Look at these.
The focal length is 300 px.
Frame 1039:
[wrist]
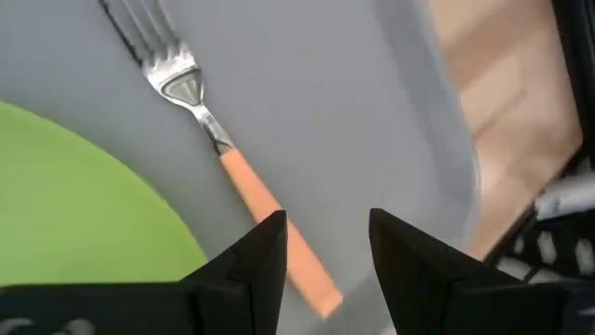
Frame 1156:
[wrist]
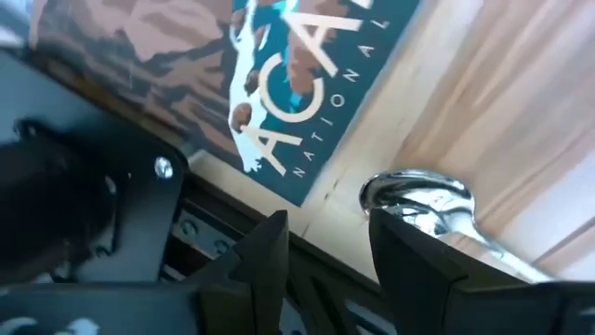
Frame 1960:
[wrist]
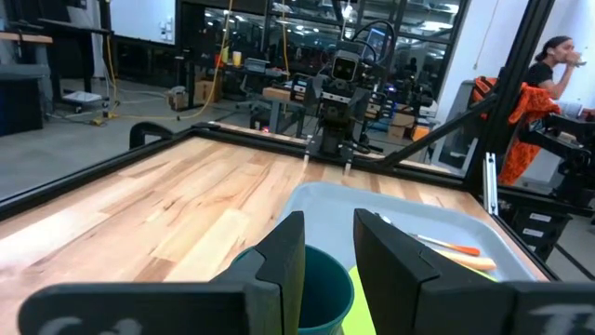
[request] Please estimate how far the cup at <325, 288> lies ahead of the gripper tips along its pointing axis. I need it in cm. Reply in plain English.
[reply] Approximately 8.2 cm.
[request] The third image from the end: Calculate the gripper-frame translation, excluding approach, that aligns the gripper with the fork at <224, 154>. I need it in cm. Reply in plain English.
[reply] Jog 5.0 cm left and 1.0 cm up.
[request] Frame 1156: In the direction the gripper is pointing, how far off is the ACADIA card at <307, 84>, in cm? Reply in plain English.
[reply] 3.4 cm or so.
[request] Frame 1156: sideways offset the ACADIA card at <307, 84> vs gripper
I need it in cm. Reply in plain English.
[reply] For the ACADIA card at <307, 84>: 0.7 cm left.
